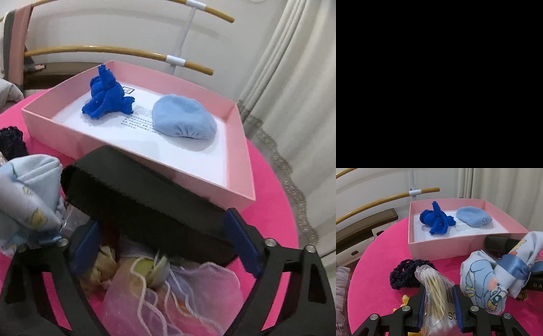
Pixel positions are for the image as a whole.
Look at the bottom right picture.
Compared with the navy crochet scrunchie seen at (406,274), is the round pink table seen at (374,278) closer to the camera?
nope
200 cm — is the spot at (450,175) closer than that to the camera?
yep
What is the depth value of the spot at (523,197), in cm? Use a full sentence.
Looking through the camera, the spot at (523,197) is about 73.3 cm away.
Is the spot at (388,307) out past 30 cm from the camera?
nope
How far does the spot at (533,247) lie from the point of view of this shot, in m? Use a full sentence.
Along the camera's viewing axis, the spot at (533,247) is 0.089 m out.
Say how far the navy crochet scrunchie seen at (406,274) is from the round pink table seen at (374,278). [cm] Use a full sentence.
A straight line from the navy crochet scrunchie seen at (406,274) to the round pink table seen at (374,278) would be 7.8 cm long.
